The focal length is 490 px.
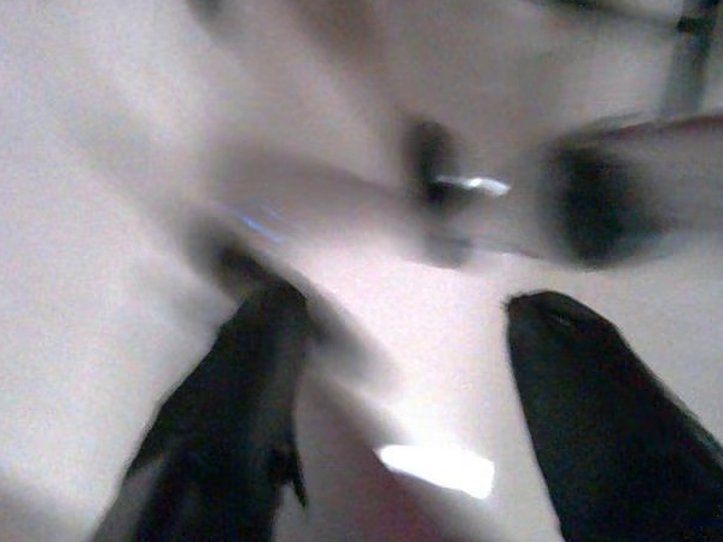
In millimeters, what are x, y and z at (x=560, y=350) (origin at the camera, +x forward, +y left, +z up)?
(79, -32, -13)

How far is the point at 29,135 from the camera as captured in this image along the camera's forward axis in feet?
1.770

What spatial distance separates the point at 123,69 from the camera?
1.802ft

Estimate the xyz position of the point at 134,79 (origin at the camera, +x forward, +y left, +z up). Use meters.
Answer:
(0.553, 0.252, 0.213)

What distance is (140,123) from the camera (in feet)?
1.849

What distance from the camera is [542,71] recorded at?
731mm

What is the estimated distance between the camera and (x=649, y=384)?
6.7 cm

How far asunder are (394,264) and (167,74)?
0.348 metres

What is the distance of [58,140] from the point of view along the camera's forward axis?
0.547 metres

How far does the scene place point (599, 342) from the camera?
0.076m

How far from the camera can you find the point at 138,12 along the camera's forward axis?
54.2cm

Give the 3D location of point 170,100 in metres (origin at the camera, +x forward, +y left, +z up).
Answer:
(0.566, 0.217, 0.194)

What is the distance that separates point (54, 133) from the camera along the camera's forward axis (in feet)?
1.788

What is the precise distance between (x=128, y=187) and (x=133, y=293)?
0.411 feet
